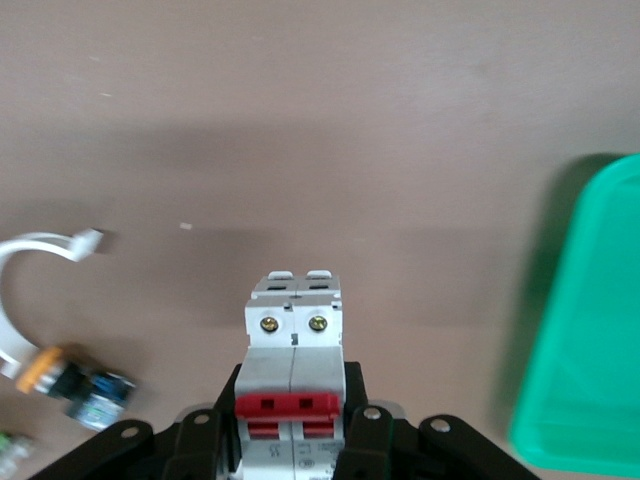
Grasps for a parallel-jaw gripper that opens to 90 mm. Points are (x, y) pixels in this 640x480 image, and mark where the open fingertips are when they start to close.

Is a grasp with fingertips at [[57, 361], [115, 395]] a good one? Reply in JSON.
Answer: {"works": false, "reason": "too_narrow"}

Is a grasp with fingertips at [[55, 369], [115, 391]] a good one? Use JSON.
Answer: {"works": false, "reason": "too_narrow"}

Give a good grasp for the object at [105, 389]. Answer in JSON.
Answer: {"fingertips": [[39, 351], [132, 404]]}

